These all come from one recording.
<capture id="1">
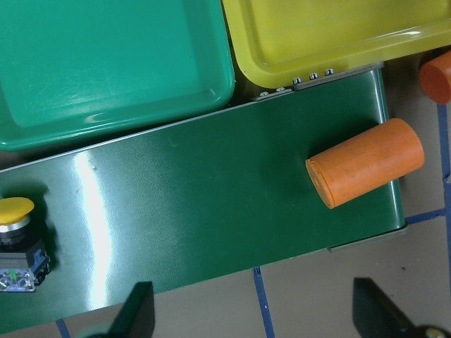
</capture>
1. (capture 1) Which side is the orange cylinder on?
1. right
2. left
1. right
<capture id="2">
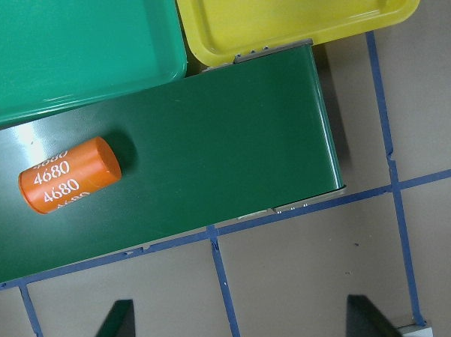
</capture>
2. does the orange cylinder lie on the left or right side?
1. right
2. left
2. left
